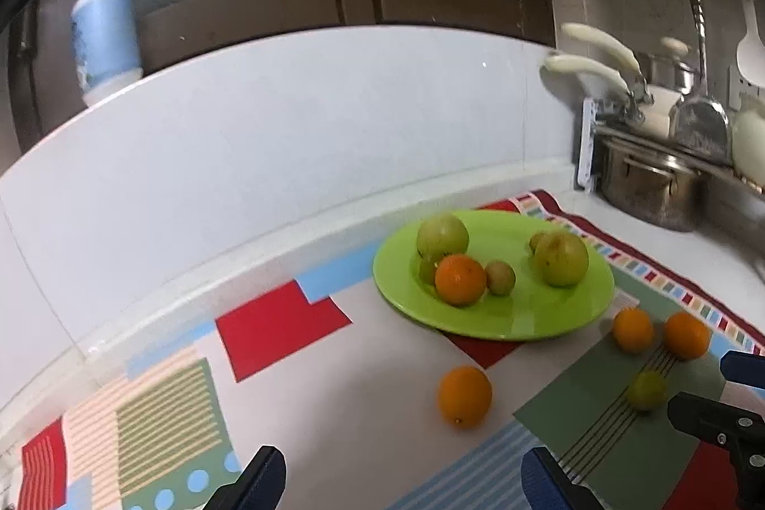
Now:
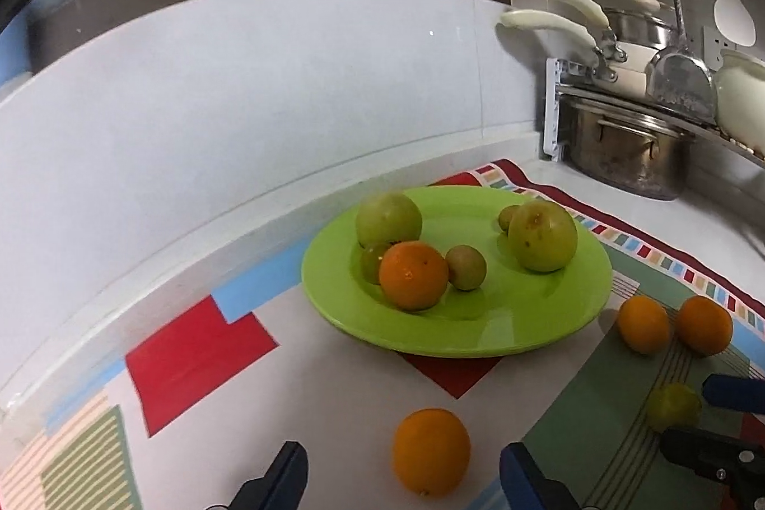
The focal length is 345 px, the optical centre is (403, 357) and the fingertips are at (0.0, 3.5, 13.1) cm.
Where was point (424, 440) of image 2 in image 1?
[461, 387]
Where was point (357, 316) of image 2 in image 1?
[415, 305]
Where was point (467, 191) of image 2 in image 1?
[506, 216]
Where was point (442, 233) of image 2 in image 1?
[485, 249]
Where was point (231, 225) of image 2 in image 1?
[315, 226]
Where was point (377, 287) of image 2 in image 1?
[432, 287]
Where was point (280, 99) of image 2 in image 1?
[361, 127]
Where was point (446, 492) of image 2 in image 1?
[473, 425]
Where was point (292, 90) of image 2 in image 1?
[370, 120]
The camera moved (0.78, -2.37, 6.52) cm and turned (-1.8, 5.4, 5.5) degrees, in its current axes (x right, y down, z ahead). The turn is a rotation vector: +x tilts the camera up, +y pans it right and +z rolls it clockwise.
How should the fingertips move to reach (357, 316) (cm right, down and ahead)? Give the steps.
In image 1: (415, 305)
Lens distortion: small
Corrected for the turn = (415, 305) rotated by (1.8, -5.4, -5.5) degrees = (377, 294)
Shift in y = 294 − 316 = -22 px
Pixels from centre = 294 − 357 = -63 px
Depth = (focal length × move down − pixels from centre × move ahead) ÷ shift = (345 × (-2.37) − (-63) × 6.52) ÷ (-22) = (-817.65 − (-410.76)) ÷ (-22) = -406.89 ÷ (-22) = 18.5 cm
Right of the camera = (x − centre x) × depth ÷ focal length = (357 − 403) × 18.5 ÷ 345 = -2.5 cm
Down from the camera = (y − centre y) × depth ÷ focal length = (316 − 357) × 18.5 ÷ 345 = -2.2 cm
From the fingertips = (right, down, depth) − fingertips = (-2.5, -2.2, 18.5) − (0.0, 3.5, 13.1) = (-2.5, -5.7, 5.4) cm
Between the fingers? no
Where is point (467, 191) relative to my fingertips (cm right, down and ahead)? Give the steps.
In image 1: (506, 216)
Lens distortion: too large to triangulate
Depth ≈ 29.6 cm
Right of the camera ≈ 6.1 cm
Down from the camera ≈ -15.8 cm
From the fingertips = (right, down, depth) − fingertips = (6.1, -15.8, 29.6) − (0.0, 3.5, 13.1) = (6.1, -19.3, 16.5) cm
Between the fingers? no
